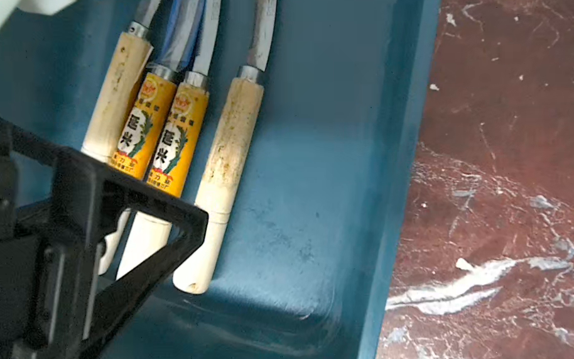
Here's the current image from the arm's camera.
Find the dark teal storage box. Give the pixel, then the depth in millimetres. x=317, y=121, 270 mm
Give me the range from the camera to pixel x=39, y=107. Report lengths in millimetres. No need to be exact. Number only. 280
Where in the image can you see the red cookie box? can't see any red cookie box
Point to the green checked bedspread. not in the image
